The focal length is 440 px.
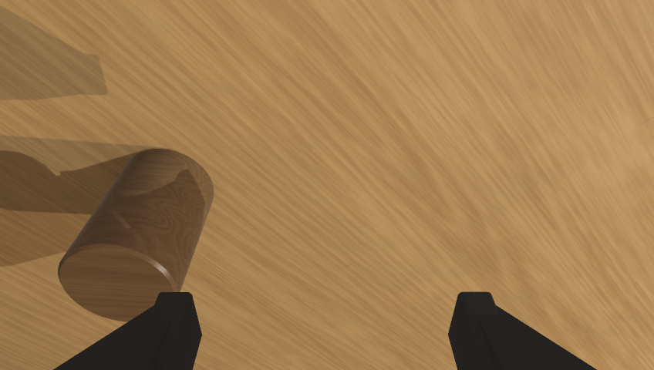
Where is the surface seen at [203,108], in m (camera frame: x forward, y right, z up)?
(0.193, -0.054, 0.034)

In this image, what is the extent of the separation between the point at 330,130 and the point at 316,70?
0.095 feet

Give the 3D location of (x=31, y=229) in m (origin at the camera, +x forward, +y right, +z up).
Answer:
(0.238, -0.161, -0.024)

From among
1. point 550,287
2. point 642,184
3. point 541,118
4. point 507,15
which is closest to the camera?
point 507,15

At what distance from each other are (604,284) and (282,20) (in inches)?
9.24

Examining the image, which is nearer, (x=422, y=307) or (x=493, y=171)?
(x=493, y=171)

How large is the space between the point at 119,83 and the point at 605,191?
0.765 ft

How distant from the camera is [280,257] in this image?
248 millimetres

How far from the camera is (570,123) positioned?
0.639ft

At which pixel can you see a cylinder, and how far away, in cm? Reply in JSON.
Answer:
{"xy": [139, 236], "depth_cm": 16.0}

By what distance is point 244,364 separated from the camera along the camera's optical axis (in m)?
0.313

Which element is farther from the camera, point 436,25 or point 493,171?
point 493,171

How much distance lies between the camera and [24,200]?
0.740ft

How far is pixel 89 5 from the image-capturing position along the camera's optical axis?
0.167m

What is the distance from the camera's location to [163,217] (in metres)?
0.173

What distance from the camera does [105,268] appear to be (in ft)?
0.523

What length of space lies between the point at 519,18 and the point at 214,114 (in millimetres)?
131

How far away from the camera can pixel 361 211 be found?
0.744ft
